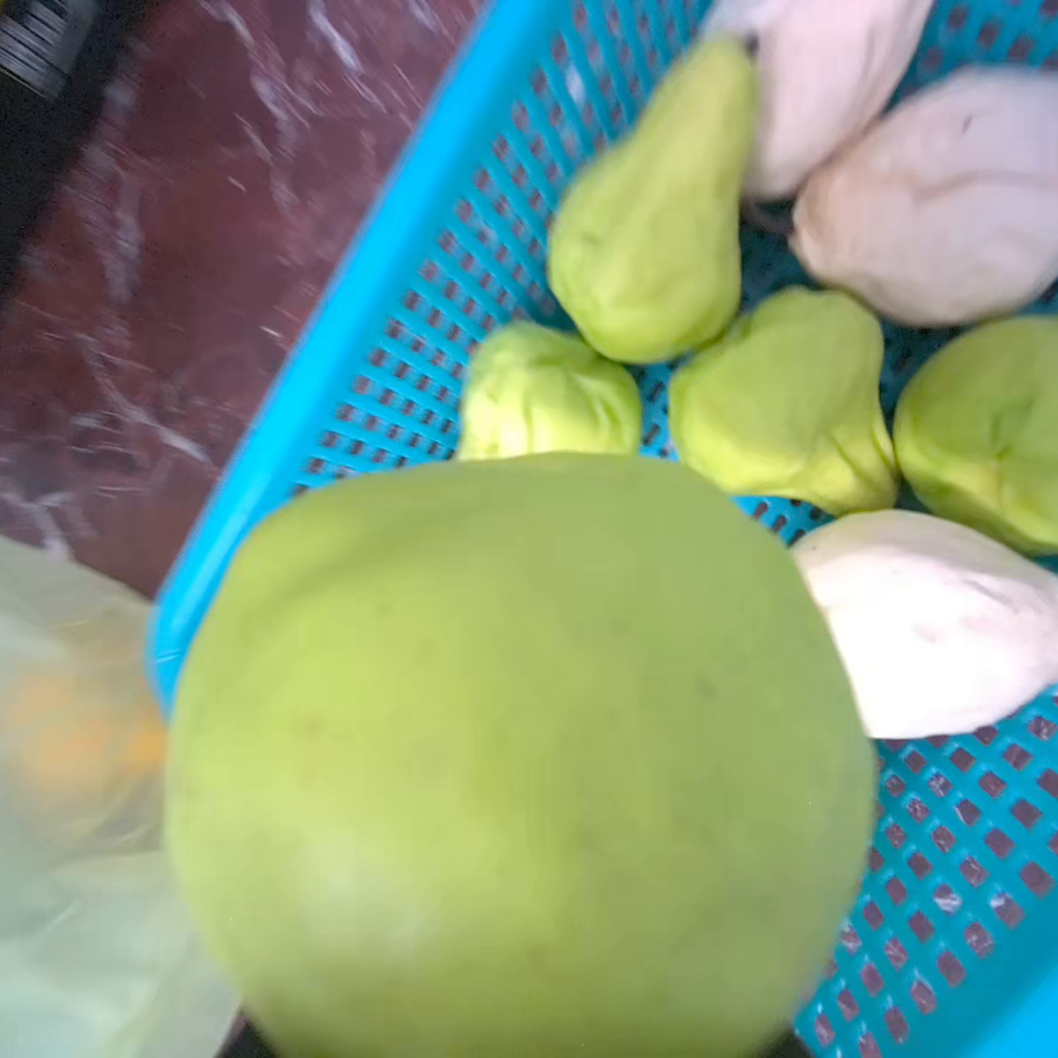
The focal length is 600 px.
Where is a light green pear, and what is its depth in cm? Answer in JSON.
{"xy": [645, 262], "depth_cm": 19.9}
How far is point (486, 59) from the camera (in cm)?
17.7
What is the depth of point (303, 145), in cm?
31.5
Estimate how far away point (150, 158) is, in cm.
34.3
